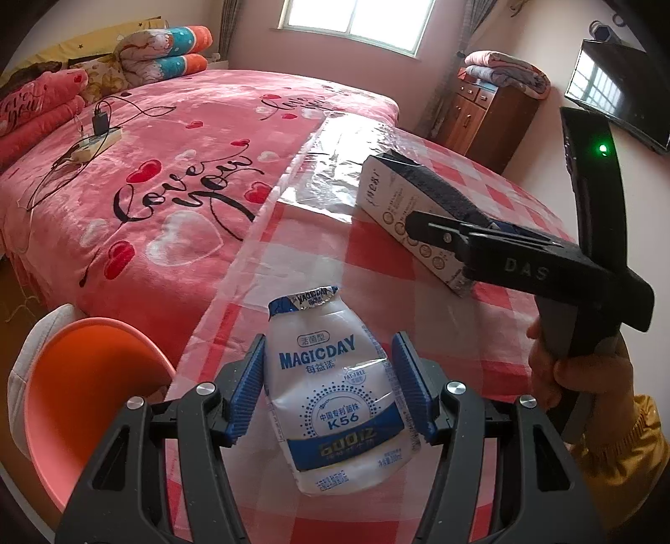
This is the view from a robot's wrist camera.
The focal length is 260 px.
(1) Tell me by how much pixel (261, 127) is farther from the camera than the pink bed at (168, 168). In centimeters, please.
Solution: 16.8
